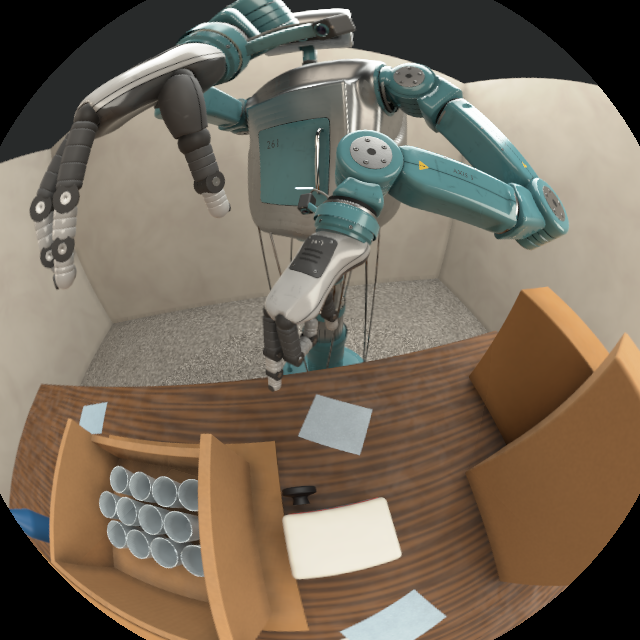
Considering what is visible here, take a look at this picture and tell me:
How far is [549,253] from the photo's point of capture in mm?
834

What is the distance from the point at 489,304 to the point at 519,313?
1.685 m

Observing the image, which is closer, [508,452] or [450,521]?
[508,452]

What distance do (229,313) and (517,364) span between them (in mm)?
1968

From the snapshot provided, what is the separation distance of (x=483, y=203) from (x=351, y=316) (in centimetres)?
162.0

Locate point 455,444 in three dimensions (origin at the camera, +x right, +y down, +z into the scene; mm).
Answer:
(267, 246, 327)

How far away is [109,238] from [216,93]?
200.7 cm

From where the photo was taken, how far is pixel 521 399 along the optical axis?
0.897 ft

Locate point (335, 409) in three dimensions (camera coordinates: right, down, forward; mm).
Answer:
(31, 178, 412)

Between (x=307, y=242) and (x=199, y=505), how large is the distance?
0.962ft

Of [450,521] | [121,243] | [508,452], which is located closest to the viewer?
[508,452]

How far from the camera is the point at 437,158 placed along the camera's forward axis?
160 mm

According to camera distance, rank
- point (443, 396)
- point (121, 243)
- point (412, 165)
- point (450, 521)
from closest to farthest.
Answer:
point (412, 165) → point (450, 521) → point (443, 396) → point (121, 243)

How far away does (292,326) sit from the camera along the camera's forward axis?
187 millimetres

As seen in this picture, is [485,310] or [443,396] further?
[485,310]

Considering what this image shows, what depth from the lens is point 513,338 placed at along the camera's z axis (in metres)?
0.300

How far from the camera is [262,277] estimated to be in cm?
189.6

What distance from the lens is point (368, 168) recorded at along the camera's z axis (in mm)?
163

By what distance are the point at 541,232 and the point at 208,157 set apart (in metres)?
0.385

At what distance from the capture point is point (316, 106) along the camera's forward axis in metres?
0.273

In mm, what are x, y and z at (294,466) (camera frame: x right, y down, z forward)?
(-45, 258, 325)

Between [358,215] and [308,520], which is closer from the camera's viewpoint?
[358,215]

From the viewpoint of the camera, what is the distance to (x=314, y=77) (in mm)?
241
